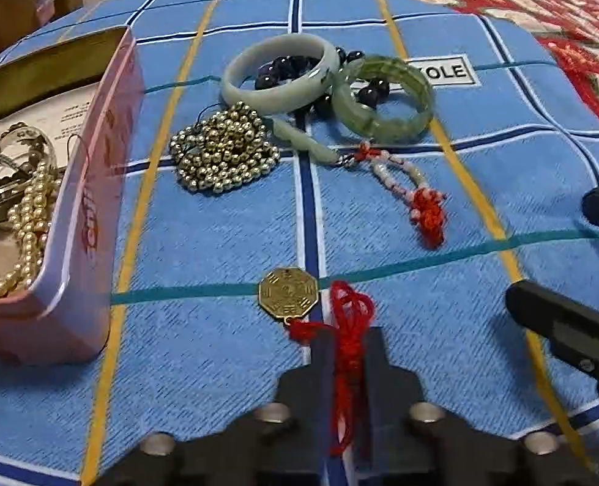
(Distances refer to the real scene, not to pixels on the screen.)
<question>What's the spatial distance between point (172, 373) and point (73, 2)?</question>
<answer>~84 inches</answer>
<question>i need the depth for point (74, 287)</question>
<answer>Approximately 4 inches.</answer>
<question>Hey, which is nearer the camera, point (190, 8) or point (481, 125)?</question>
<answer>Point (481, 125) is closer.</answer>
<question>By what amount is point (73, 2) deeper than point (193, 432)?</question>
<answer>Just about 50 inches.</answer>
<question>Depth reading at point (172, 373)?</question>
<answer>Around 5 inches.</answer>
